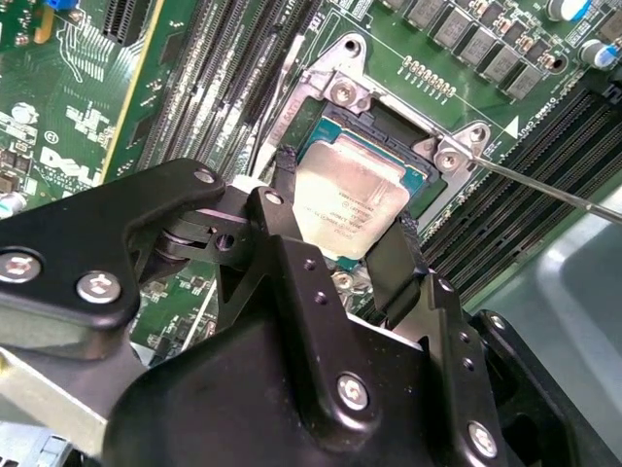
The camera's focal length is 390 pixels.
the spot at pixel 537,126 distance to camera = 14.0 cm
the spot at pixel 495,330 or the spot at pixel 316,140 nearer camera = the spot at pixel 495,330
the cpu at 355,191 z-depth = 14.2 cm
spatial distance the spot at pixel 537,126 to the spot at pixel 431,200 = 4.6 cm
